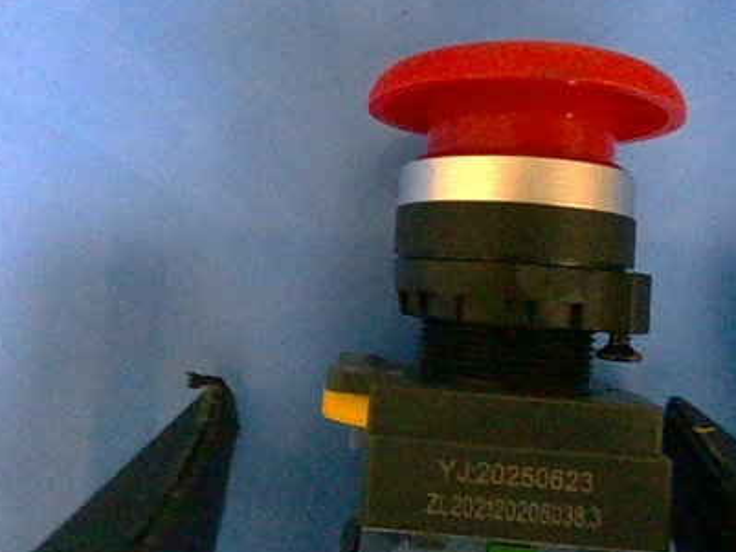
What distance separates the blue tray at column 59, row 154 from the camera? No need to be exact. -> ~11cm
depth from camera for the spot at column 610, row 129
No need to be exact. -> ~8cm
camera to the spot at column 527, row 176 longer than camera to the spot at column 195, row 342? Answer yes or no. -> no
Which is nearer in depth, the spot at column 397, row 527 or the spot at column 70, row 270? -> the spot at column 397, row 527
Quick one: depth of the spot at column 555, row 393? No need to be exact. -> ~8cm
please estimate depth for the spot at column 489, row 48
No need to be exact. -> ~8cm
